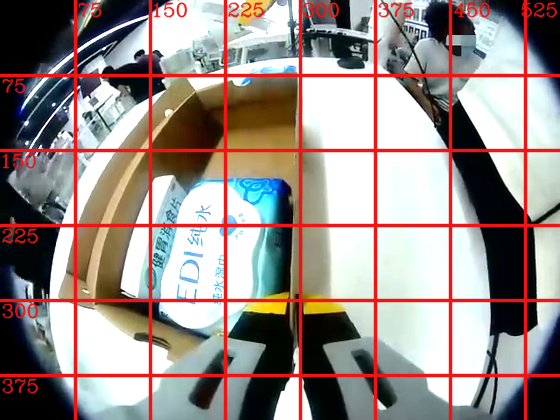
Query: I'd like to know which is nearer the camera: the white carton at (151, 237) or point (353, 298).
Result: white carton at (151, 237)
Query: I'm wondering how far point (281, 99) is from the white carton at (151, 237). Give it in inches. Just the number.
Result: 9
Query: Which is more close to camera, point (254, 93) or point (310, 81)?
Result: point (254, 93)
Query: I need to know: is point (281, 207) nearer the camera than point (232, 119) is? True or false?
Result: true
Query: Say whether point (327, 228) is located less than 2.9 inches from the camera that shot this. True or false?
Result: false
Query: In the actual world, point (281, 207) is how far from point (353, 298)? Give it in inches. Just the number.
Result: 4
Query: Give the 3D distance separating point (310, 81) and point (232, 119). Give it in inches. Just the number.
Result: 9
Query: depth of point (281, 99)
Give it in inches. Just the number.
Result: 9
